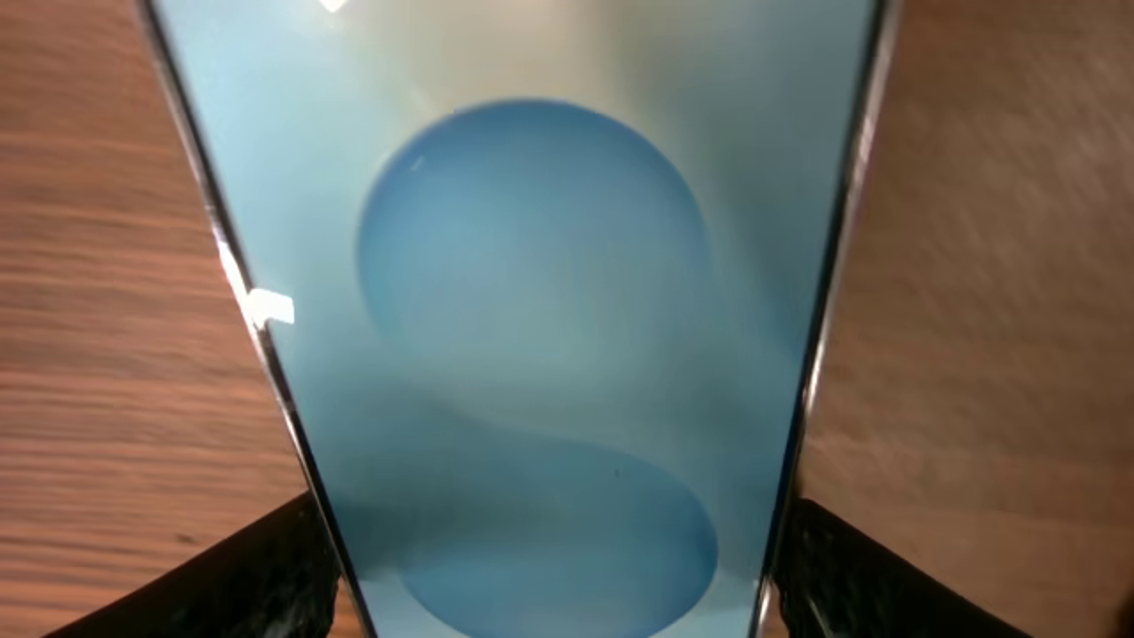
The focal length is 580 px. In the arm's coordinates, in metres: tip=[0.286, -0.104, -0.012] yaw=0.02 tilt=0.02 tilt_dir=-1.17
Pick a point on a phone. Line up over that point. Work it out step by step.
Phone: at (528, 185)
Going straight down, the gripper lands at: (562, 523)
Offset right in the image ≈ -0.004 m
Offset up in the image ≈ 0.056 m
Image right, in the arm's axes = (cos(yaw), sin(yaw)) = (cos(0.02), sin(0.02)) = (1.000, 0.020)
Image up, in the arm's axes = (-sin(yaw), cos(yaw)) = (-0.020, 1.000)
Move = offset right * image right + offset up * image up = -0.004 * (1.000, 0.020) + 0.056 * (-0.020, 1.000) = (-0.005, 0.056) m
New position = tip + move = (0.286, -0.104) + (-0.005, 0.056) = (0.281, -0.048) m
Distance to move = sqrt((-0.005)^2 + 0.056^2) = 0.056 m
Lined up before the move (within 0.02 m)? 0.056 >= 0.02, so no
